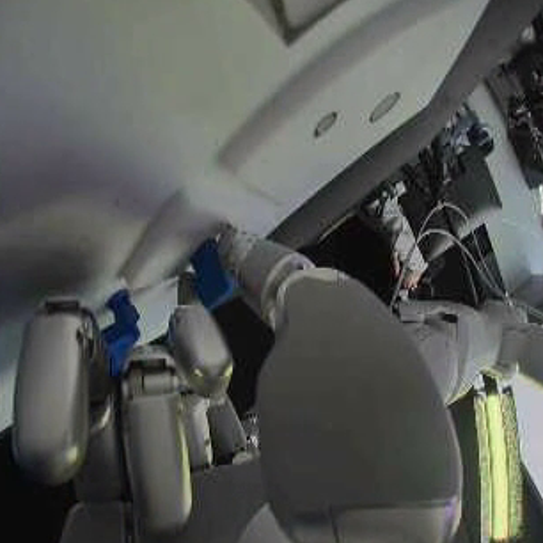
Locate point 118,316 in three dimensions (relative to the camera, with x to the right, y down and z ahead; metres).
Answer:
(-0.085, 0.018, 0.115)

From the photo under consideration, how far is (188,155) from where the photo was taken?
0.075 metres

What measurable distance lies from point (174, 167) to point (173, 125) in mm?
16

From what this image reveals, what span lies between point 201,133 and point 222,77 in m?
0.017

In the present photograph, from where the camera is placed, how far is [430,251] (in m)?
1.253

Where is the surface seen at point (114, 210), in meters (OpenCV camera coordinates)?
(-0.051, -0.018, 0.068)

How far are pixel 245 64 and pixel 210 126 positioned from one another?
2.0cm

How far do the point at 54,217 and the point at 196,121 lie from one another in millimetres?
46

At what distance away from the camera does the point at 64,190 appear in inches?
1.83

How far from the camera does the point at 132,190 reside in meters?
0.068

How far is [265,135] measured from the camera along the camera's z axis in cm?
8.5

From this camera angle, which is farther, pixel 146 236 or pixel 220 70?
pixel 146 236

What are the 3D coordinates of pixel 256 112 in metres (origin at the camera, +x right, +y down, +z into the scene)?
(-0.005, -0.046, 0.081)

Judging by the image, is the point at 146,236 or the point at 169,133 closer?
the point at 169,133

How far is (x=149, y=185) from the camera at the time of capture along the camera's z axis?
7.3 cm

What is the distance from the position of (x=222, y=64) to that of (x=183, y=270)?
10.5 centimetres

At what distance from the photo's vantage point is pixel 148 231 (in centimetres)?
9.2

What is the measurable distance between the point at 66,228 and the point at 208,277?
76 mm

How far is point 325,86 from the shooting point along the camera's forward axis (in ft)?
0.256

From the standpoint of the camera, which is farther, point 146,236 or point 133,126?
point 146,236

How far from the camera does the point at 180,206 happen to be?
0.298 feet
